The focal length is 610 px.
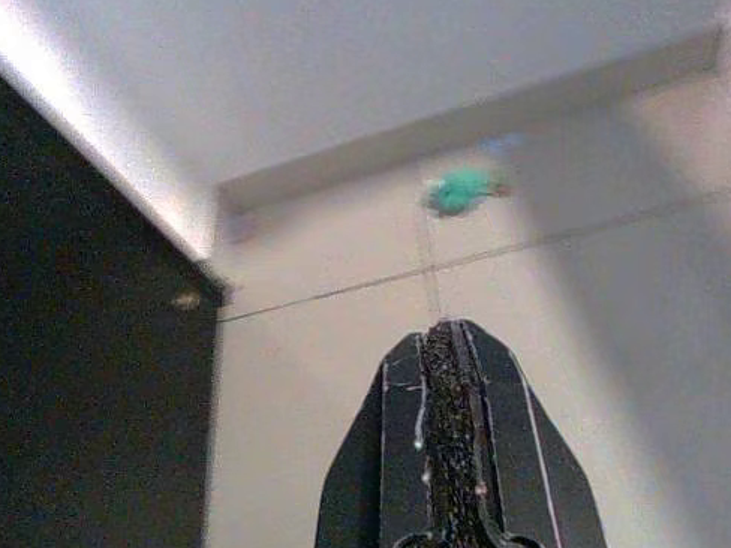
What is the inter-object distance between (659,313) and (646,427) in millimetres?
166

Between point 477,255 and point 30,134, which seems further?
point 477,255

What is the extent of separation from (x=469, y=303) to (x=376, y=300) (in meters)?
0.158

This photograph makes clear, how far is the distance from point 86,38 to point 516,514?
103.0 centimetres

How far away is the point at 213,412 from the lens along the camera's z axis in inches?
39.37

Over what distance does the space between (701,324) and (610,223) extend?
0.205 m

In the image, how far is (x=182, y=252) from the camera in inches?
39.98

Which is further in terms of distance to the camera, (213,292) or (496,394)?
(213,292)

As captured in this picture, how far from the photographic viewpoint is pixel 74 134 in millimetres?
844

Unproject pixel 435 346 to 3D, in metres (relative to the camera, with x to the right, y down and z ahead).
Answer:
(0.010, 0.011, 0.091)

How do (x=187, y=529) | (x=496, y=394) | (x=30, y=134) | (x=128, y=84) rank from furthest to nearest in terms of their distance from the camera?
(x=128, y=84) → (x=187, y=529) → (x=30, y=134) → (x=496, y=394)

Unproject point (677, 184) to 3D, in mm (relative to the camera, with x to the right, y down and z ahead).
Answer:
(493, -141, 956)

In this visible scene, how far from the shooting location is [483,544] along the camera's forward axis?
0.064 meters

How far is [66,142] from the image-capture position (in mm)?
815

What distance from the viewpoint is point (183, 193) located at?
108.5 cm

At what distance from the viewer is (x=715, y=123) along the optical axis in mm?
995

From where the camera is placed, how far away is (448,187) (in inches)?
42.57

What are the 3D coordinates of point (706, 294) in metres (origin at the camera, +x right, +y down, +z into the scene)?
(0.484, 0.028, 0.860)

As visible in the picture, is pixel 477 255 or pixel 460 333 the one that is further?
pixel 477 255

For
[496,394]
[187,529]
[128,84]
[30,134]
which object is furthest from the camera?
[128,84]

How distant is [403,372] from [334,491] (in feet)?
0.068

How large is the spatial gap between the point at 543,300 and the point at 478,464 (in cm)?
89.6

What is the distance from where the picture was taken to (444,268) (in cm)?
101.8
